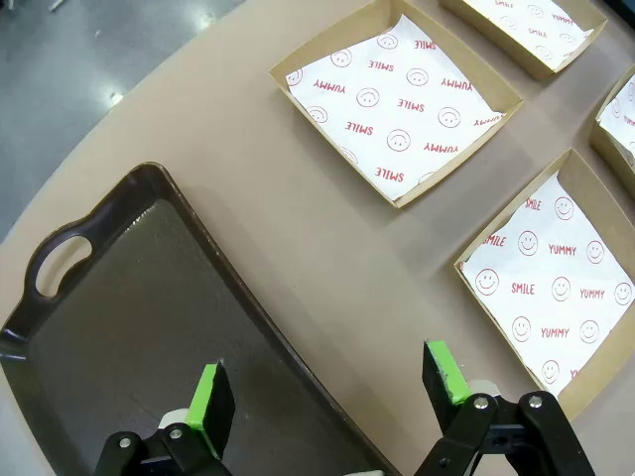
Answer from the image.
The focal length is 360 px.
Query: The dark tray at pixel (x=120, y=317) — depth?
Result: 26.0 centimeters.
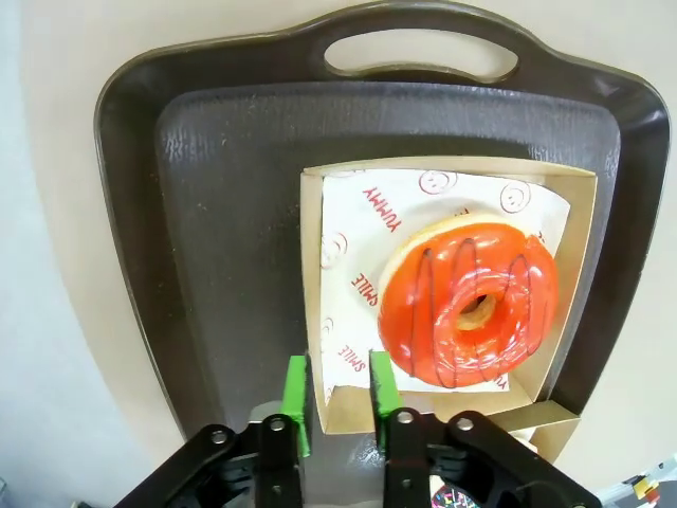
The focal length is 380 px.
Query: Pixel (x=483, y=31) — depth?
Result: 12.3 centimeters.
